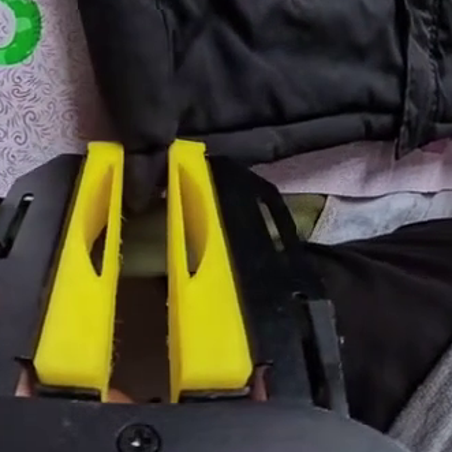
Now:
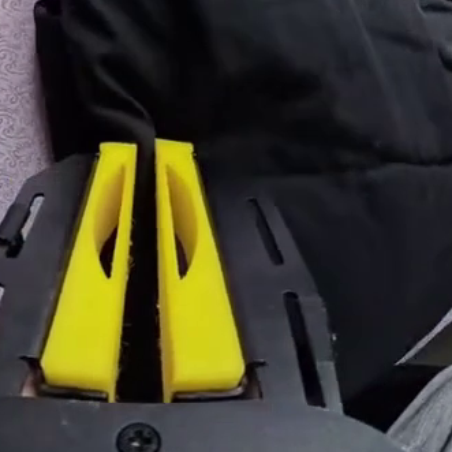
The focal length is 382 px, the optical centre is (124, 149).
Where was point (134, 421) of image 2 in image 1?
on the gripper
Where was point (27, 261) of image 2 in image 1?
on the gripper
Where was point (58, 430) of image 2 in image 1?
on the gripper
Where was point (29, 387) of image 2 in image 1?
on the gripper
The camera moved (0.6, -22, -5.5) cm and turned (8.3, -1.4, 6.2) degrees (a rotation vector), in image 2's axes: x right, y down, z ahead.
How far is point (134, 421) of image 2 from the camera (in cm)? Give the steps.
In image 1: it moves with the camera, so can't triangulate
Depth by eye ≈ 4.9 cm
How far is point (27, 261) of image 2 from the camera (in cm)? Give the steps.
In image 1: it moves with the camera, so can't triangulate
Depth by eye ≈ 8.1 cm
